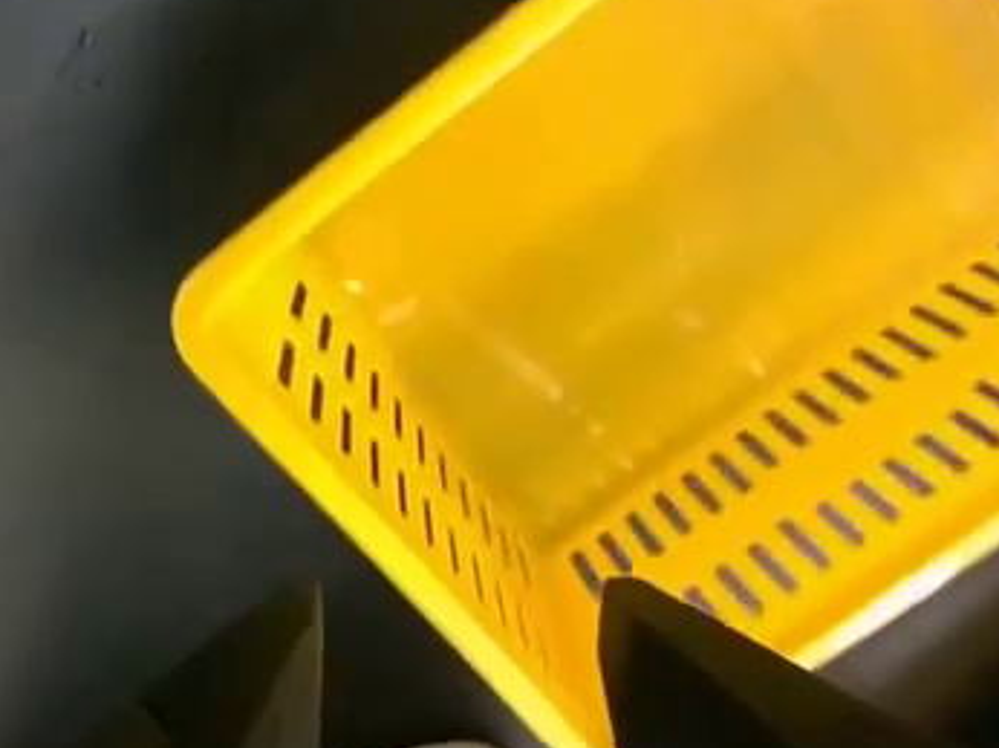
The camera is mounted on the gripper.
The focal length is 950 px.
**What about the yellow basket at x=821, y=235, within 0.2 m of the jaw tips? Return a boolean.**
True

